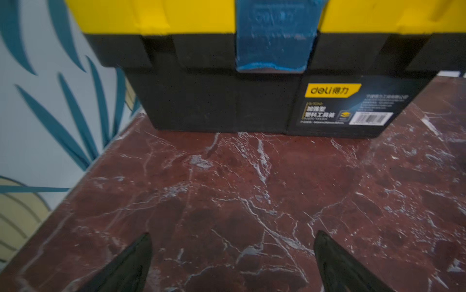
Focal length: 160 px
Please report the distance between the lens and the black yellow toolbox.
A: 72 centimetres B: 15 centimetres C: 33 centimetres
B

